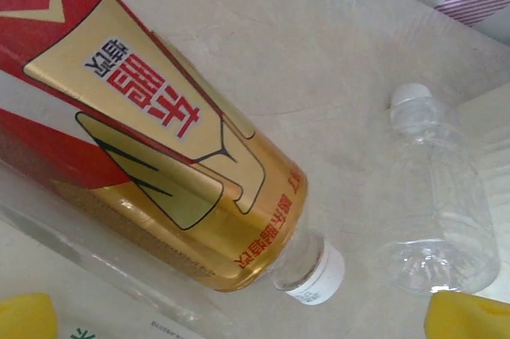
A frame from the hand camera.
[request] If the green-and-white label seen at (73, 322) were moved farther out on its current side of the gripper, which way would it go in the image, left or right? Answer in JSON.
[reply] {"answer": "left"}
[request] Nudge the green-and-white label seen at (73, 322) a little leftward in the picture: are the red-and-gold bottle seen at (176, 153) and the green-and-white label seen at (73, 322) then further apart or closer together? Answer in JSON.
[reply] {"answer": "further apart"}
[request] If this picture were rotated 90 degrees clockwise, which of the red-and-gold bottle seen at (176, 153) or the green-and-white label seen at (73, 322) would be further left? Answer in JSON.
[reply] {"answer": "the green-and-white label"}
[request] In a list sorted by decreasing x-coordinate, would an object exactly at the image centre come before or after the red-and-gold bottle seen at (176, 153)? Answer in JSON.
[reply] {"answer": "before"}
